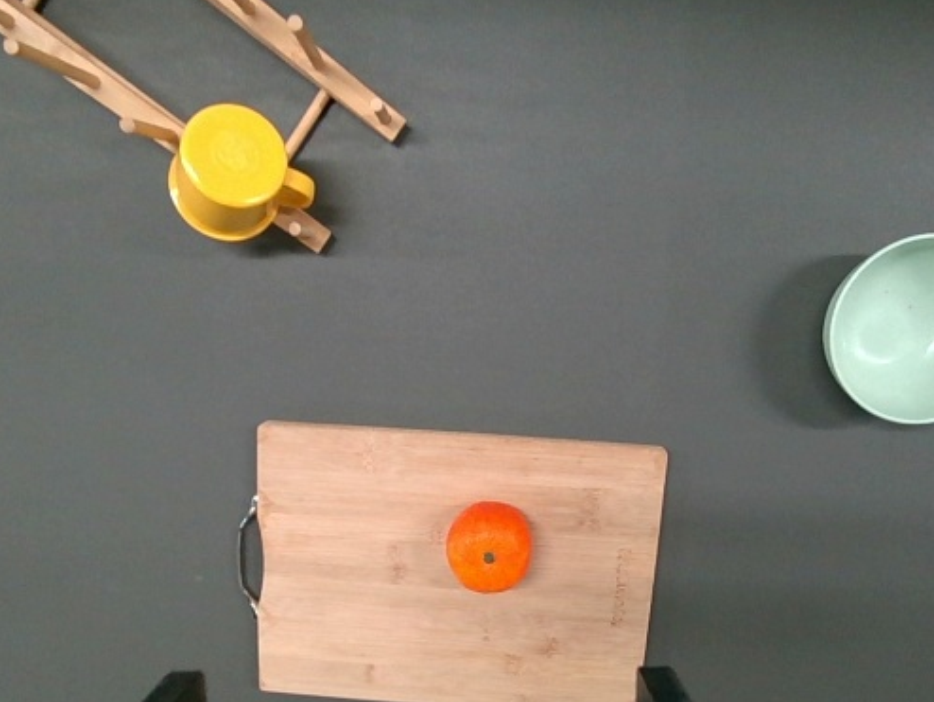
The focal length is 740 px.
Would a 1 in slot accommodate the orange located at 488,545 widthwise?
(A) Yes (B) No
B
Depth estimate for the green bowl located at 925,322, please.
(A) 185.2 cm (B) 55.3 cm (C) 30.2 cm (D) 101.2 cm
B
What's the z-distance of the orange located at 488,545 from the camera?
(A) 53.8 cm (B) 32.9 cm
A
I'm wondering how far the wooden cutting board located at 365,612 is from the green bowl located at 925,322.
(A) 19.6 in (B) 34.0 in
A
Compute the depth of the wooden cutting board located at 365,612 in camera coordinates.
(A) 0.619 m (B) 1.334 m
A
